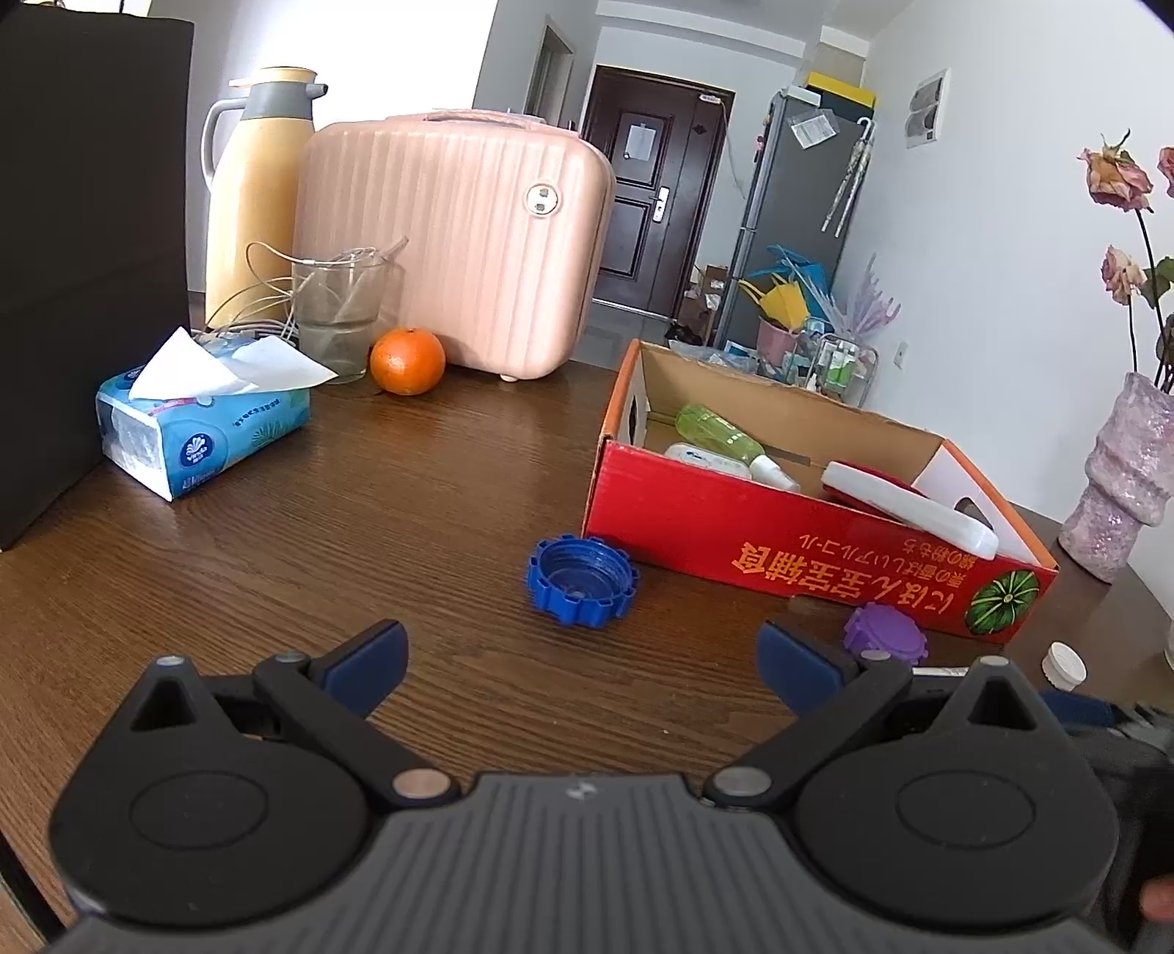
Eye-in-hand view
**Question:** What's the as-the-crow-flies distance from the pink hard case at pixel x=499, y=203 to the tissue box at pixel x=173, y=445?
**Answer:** About 31.6 cm.

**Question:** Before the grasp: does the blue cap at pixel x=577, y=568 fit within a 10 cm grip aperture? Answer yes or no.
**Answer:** Yes.

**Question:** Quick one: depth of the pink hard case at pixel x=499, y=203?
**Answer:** About 41.3 cm.

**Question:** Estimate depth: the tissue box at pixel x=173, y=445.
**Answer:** About 24.6 cm.

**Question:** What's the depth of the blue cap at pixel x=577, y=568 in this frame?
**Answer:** About 28.3 cm.

